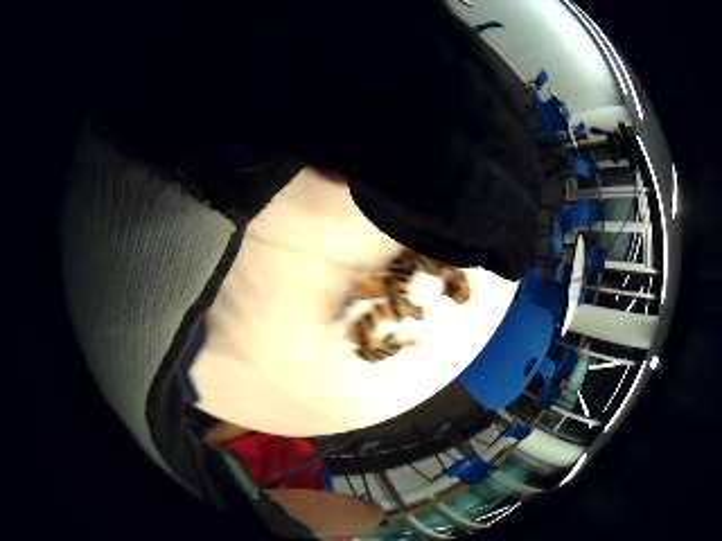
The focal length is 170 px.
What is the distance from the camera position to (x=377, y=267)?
8.82 inches

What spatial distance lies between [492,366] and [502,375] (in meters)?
0.055

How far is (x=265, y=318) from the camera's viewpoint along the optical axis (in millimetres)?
190

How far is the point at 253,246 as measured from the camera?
0.588 ft

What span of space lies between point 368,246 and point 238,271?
0.550 feet

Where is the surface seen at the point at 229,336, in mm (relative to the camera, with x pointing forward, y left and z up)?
(178, 187, -105)

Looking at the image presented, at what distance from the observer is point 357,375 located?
235 mm

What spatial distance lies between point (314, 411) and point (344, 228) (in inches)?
12.01

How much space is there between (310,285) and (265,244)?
7.3 cm

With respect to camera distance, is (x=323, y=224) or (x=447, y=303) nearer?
(x=323, y=224)

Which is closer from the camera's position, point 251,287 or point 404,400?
point 251,287

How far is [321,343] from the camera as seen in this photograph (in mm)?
214

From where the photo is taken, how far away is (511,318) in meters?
0.543

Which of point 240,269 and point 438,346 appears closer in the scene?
point 240,269

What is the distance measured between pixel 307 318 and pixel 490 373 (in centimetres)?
72.5

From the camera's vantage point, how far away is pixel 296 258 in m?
0.194

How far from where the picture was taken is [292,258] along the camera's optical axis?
192 mm

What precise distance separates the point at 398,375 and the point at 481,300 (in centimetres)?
21.9

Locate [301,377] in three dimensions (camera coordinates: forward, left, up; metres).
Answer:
(0.209, 0.096, -0.173)

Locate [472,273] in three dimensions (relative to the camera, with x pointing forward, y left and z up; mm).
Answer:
(282, -196, -25)

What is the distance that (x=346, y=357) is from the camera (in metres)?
0.226
